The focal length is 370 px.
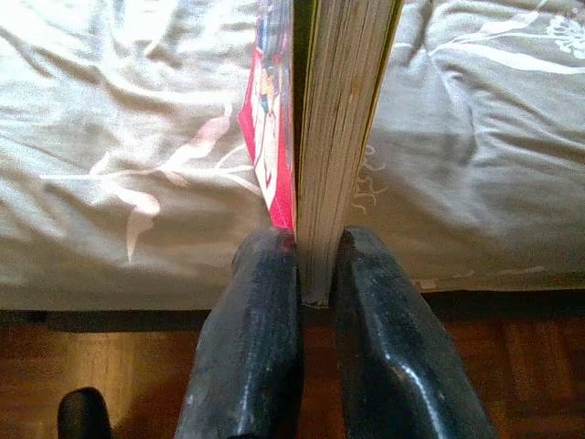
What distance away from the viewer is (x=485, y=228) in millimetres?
288

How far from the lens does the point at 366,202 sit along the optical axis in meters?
0.284

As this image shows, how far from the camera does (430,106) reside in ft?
0.964

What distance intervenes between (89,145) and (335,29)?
280mm

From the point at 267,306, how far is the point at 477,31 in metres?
0.345

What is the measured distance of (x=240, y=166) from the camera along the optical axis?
28.2cm

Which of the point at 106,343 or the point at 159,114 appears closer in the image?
the point at 159,114

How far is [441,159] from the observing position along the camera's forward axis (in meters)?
0.285

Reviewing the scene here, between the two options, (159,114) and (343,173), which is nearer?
(343,173)

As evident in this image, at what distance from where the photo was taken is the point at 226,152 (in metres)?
0.284

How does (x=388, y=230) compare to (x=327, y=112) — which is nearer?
(x=327, y=112)

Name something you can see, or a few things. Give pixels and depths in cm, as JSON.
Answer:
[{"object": "book", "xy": [334, 120], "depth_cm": 7.3}]

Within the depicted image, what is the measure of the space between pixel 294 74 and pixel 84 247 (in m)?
0.272

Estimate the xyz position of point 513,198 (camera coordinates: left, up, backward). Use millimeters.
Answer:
(-174, 12, -281)

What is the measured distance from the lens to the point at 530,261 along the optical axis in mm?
296

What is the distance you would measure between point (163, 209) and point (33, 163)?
109 mm

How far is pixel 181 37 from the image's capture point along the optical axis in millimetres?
317

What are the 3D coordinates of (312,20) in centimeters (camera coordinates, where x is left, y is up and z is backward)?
(-0.4, 3.5, -6.5)
